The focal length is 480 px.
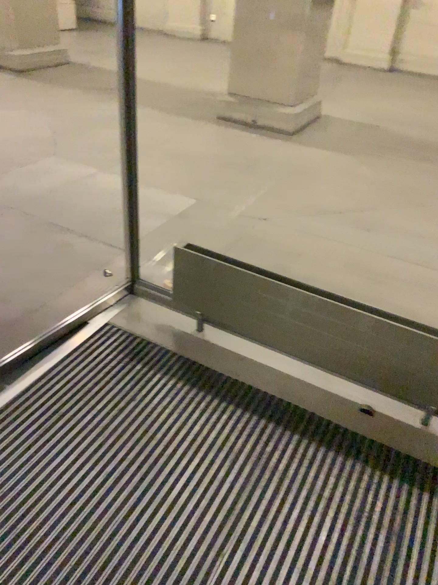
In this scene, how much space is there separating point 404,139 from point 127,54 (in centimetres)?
385

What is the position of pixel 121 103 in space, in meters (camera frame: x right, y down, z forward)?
(-0.39, -0.73, 1.91)

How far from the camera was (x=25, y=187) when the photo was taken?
3.27 m

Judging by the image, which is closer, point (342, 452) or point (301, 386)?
point (342, 452)

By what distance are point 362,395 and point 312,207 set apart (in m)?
1.75

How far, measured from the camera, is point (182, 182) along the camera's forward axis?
139 inches

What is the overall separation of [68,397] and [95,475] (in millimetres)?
356

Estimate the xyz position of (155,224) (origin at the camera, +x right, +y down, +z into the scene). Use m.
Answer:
(-0.39, -0.38, 2.99)

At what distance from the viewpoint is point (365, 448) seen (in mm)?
1709

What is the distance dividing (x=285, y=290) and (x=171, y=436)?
67 centimetres

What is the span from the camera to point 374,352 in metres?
1.75

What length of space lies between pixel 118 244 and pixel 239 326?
1.05 metres

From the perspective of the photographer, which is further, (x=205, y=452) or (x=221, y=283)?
(x=221, y=283)

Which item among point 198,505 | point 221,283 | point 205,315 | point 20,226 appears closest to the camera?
point 198,505

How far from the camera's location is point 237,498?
1.51m

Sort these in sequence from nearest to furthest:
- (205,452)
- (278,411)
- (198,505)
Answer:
(198,505) → (205,452) → (278,411)

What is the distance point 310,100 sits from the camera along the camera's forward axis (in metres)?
4.75

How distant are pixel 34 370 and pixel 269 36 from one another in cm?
384

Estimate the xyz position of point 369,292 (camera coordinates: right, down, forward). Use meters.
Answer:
(0.79, 0.03, 2.53)

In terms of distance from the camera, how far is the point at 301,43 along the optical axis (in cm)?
434

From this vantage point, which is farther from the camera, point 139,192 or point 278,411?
point 139,192

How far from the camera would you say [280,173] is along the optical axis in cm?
385

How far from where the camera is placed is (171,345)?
208 centimetres
